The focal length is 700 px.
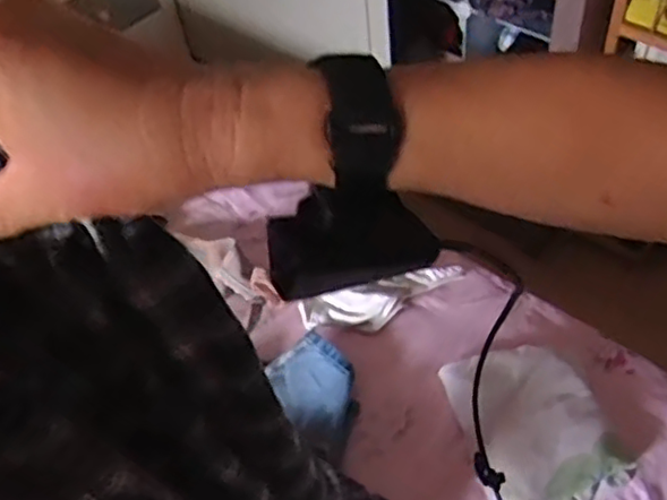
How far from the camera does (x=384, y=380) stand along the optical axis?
96.8cm

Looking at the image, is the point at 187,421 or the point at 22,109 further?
the point at 187,421

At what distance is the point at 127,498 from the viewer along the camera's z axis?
39.1cm

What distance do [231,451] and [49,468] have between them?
117 mm

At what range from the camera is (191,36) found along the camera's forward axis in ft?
6.869

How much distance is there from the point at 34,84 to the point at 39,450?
0.188m

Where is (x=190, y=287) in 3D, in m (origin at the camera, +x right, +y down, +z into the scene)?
(-0.069, 0.020, 0.363)

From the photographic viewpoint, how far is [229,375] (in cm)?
42.0

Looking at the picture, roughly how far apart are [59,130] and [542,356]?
30.79 inches

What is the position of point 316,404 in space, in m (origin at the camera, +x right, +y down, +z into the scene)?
(-0.020, 0.207, 0.927)

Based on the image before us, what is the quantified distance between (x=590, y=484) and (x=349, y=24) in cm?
128.7

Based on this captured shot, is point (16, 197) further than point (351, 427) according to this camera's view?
No

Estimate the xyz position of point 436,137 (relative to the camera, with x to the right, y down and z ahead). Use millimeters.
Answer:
(42, -44, 278)

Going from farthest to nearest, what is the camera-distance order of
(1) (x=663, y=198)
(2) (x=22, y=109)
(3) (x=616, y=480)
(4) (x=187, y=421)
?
(3) (x=616, y=480) > (4) (x=187, y=421) > (1) (x=663, y=198) > (2) (x=22, y=109)

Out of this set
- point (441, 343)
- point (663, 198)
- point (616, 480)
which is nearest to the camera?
point (663, 198)

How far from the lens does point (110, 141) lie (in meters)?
0.258

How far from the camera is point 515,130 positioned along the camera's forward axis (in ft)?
0.909

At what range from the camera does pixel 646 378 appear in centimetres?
93.9

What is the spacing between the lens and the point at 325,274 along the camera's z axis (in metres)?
0.298

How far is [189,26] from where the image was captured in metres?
2.083

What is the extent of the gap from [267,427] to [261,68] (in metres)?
1.676

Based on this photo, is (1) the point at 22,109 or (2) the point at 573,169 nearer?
(1) the point at 22,109
